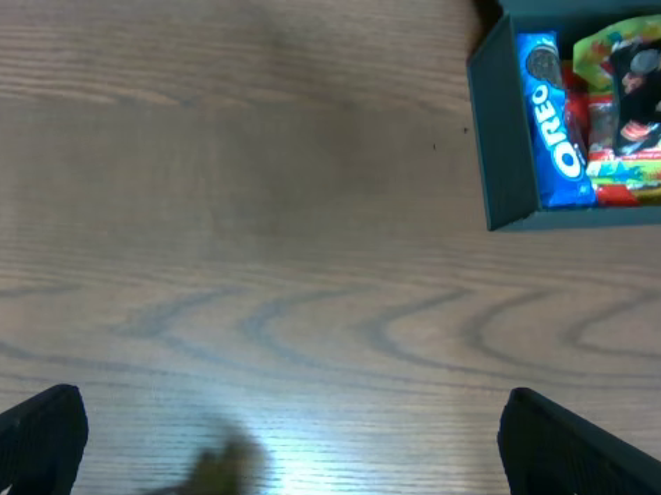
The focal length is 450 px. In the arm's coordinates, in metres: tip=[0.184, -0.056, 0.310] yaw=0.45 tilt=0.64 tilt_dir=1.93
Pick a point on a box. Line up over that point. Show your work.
Box: at (495, 62)
Going straight down, the gripper lands at: (261, 353)
Gap right in the image: about 0.211 m
Gap up in the image: about 0.270 m
Image right, in the arm's axes = (cos(yaw), sin(yaw)) = (cos(0.45), sin(0.45)) = (0.900, 0.435)
Image up, in the arm's axes = (-sin(yaw), cos(yaw)) = (-0.435, 0.900)
Move = gap right * image right + gap up * image up = 0.211 * (0.900, 0.435) + 0.270 * (-0.435, 0.900) = (0.072, 0.335) m
Goal = tip + move = (0.184, -0.056) + (0.072, 0.335) = (0.256, 0.279) m
Distance to move = sqrt(0.072^2 + 0.335^2) = 0.343 m
Lined up already (within 0.02 m)? 0.343 >= 0.02, so no
